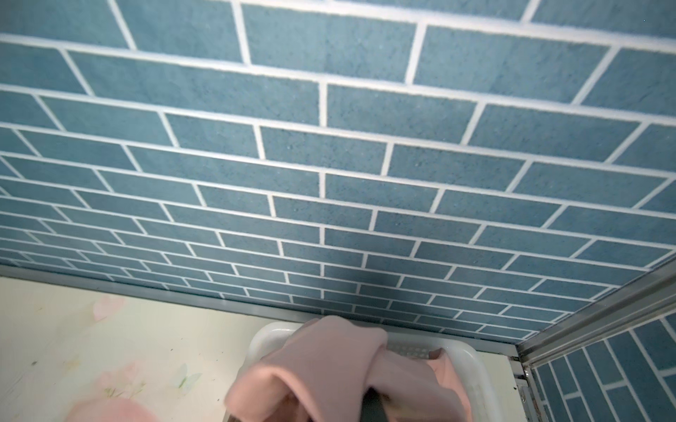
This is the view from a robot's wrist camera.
What's the distance from my viewpoint to the point at (x=586, y=384)?
386 mm.
How far do you reckon the point at (x=219, y=223) is from the point at (x=577, y=365)?
619 mm.
The point at (x=577, y=365) — depth?
404 mm.
I'd like to know the distance between the point at (x=246, y=171) and the point at (x=76, y=102).
158 mm.
